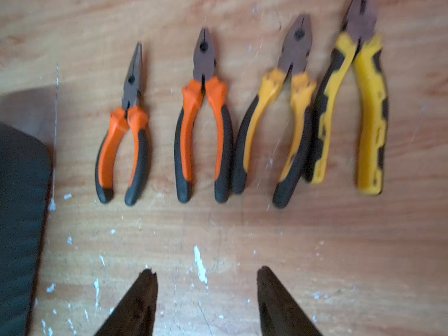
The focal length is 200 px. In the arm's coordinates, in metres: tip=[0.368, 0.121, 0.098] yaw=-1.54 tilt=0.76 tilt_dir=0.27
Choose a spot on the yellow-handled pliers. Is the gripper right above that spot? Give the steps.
Yellow-handled pliers: at (358, 44)
Spot straight below the gripper: (229, 254)
Offset right in the image ≈ 0.117 m
Offset up in the image ≈ 0.162 m
Image right, in the arm's axes = (cos(yaw), sin(yaw)) = (cos(-1.54), sin(-1.54)) = (0.031, -1.000)
Image up, in the arm's axes = (-sin(yaw), cos(yaw)) = (1.000, 0.031)
Move = offset right · image right + offset up · image up = 0.117 · (0.031, -1.000) + 0.162 · (1.000, 0.031) = (0.166, -0.112) m
Goal = tip + move = (0.368, 0.121) + (0.166, -0.112) = (0.534, 0.009) m
Distance to move = √(0.166² + (-0.112)²) = 0.200 m
Lined up (within 0.02 m)? 0.200 ≥ 0.02, so no
